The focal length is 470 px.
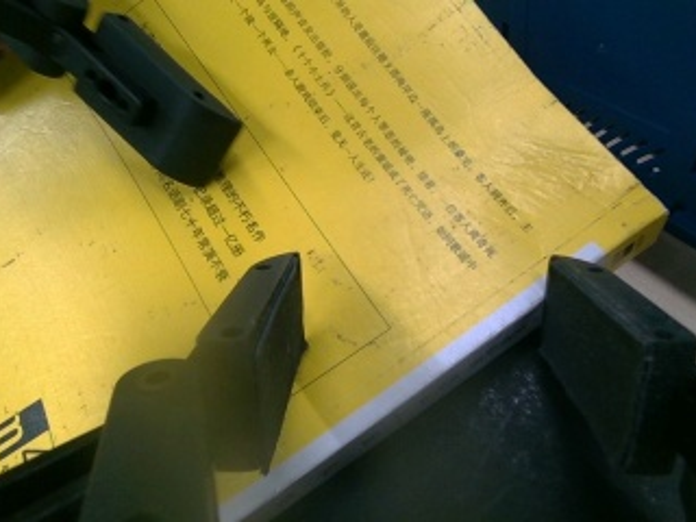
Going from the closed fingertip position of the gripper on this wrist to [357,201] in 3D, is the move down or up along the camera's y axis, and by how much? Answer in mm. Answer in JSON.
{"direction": "up", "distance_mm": 20}

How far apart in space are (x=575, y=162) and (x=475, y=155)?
0.02m

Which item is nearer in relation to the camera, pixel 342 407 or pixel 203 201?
pixel 342 407

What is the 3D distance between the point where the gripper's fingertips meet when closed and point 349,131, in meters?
0.04

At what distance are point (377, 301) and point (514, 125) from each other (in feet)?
0.17

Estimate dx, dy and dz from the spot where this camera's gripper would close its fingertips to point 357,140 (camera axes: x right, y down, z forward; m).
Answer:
(-0.014, -0.036, 0.006)

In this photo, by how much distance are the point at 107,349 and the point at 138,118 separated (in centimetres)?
5.1

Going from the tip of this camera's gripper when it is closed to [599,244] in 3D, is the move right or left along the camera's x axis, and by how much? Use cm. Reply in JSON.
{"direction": "right", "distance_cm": 3.4}

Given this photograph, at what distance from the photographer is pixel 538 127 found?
0.348ft

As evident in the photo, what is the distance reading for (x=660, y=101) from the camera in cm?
13.8

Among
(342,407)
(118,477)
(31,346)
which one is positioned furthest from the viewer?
(31,346)

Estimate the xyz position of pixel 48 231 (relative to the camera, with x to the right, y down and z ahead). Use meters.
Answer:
(-0.081, -0.008, 0.135)

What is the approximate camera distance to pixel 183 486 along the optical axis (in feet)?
0.16

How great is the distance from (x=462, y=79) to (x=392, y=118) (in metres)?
0.02

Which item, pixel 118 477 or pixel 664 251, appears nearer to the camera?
pixel 118 477

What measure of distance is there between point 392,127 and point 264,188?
35mm

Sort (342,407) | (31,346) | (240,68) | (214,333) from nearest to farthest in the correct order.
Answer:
(214,333), (342,407), (31,346), (240,68)

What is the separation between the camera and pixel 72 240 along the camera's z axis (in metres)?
0.13

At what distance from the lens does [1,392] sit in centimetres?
11.4

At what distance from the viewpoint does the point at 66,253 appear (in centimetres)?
12.9

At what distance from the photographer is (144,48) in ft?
0.34

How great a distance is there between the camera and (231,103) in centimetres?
13.5

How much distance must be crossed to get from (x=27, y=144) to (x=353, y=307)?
12.3cm

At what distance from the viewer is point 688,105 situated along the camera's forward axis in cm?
13.1

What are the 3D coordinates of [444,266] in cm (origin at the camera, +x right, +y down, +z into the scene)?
(2.0, 0.1, 9.7)

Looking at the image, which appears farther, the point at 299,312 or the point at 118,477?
the point at 299,312

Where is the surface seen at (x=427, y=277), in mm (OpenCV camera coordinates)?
(17, 3, 97)
